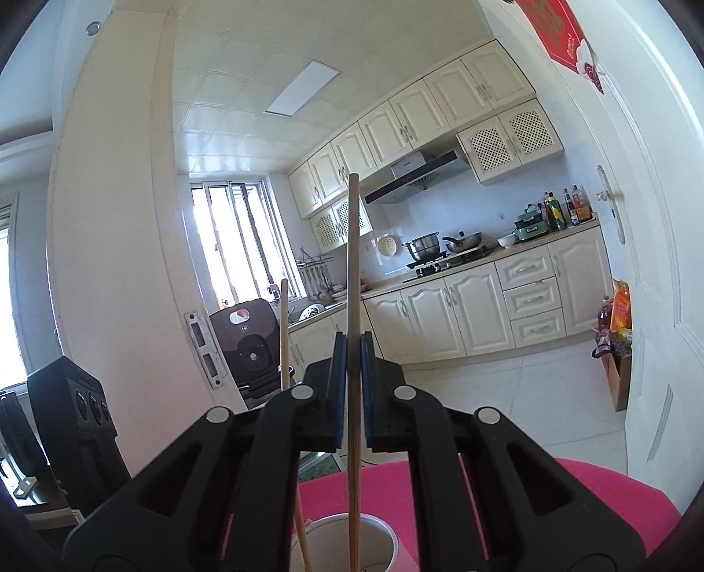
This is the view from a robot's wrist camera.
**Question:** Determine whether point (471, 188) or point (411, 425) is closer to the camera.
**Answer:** That would be point (411, 425).

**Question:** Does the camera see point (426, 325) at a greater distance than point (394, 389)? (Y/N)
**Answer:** Y

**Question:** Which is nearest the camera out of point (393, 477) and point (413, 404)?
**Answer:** Going with point (413, 404).

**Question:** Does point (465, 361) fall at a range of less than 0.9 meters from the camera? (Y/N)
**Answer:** N

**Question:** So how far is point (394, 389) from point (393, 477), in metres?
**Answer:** Just about 0.308 meters.

